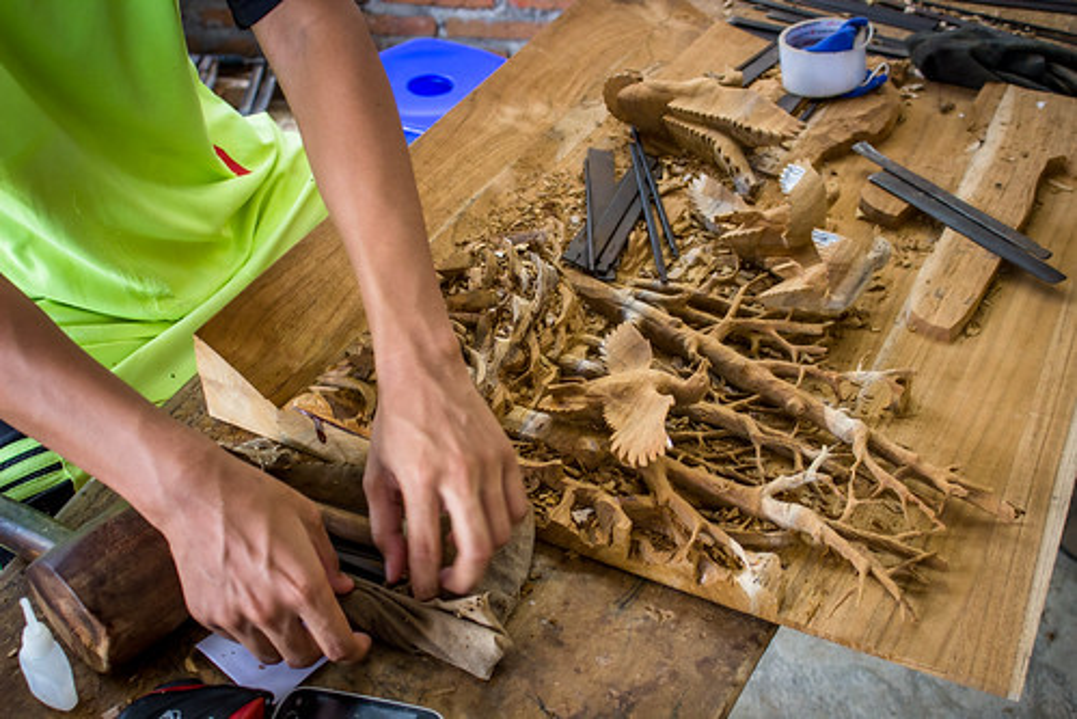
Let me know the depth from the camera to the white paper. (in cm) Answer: 102.2
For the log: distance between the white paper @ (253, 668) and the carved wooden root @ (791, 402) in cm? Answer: 46.2
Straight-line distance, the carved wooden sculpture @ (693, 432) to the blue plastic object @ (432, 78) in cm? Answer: 112.1
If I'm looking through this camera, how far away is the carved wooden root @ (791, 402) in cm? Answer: 112.5
